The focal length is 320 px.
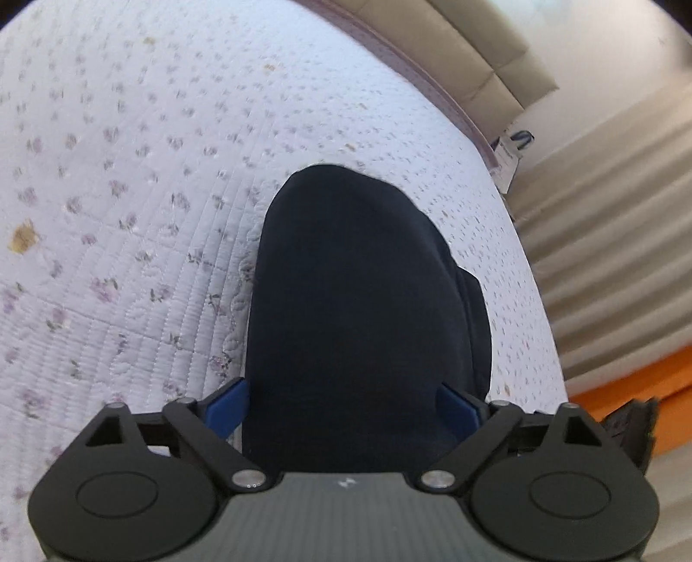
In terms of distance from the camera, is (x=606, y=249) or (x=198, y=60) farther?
(x=606, y=249)

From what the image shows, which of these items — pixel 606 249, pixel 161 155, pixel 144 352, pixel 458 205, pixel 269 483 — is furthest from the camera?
pixel 606 249

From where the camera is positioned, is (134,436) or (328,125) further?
(328,125)

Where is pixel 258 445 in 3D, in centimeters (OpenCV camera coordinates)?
(-4.2, 6.8, 13.8)

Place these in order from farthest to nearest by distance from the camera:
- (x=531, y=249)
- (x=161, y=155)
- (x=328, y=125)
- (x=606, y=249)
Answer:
(x=531, y=249) → (x=606, y=249) → (x=328, y=125) → (x=161, y=155)

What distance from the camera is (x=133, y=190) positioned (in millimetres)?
175

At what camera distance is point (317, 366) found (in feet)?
0.49

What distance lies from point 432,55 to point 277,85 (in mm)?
1057

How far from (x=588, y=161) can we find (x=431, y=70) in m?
0.98

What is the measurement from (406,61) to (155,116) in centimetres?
118.2

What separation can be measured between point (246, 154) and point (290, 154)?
5.7cm

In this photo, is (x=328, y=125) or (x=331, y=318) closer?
(x=331, y=318)

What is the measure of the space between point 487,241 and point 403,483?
64.9 cm

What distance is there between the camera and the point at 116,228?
15.9 cm

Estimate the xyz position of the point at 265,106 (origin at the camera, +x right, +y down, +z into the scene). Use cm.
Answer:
(-9.4, -22.4, 31.1)

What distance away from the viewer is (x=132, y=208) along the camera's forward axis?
0.17 m

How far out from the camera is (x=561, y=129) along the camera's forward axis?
1.36 m

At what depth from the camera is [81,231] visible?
5.54 inches

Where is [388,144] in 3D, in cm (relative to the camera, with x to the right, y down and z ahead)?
(6.8, -26.5, 49.1)

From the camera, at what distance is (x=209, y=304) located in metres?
0.19

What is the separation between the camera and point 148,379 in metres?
0.15

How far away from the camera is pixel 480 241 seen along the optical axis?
587mm

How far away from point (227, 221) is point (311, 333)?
124 millimetres
